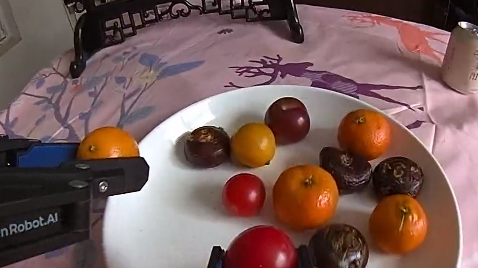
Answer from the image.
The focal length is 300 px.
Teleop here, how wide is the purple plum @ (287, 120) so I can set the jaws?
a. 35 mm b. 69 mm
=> a
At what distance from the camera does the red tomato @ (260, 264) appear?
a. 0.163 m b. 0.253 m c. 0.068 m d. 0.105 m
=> d
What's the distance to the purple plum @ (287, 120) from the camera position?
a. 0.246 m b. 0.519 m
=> a
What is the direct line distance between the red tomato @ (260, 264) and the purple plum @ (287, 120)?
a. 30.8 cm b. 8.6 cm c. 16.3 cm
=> c
